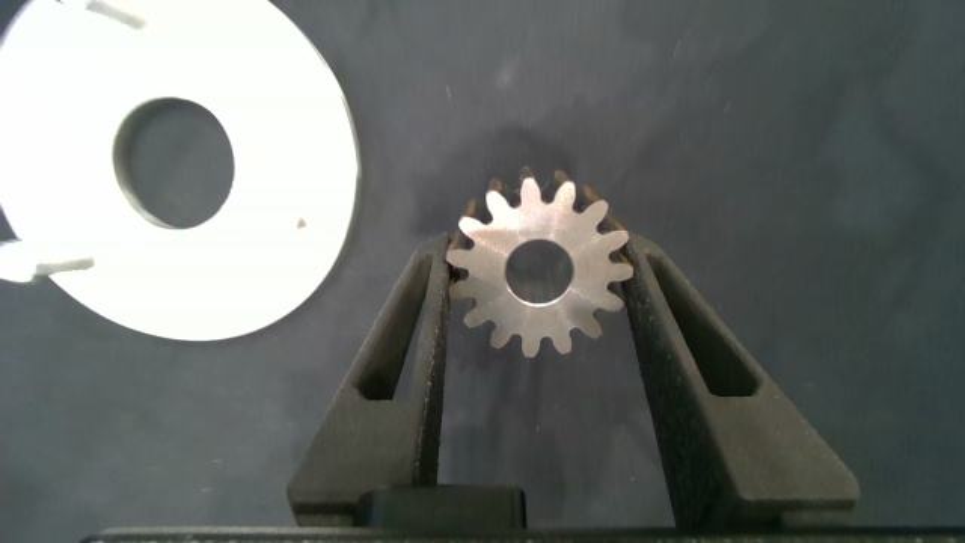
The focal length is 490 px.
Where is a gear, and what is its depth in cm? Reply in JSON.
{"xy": [548, 220], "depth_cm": 10.4}
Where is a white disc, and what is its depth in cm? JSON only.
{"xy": [202, 281], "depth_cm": 19.2}
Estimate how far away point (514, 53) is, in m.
0.18
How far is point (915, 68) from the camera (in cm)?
17.2
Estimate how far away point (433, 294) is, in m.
0.10
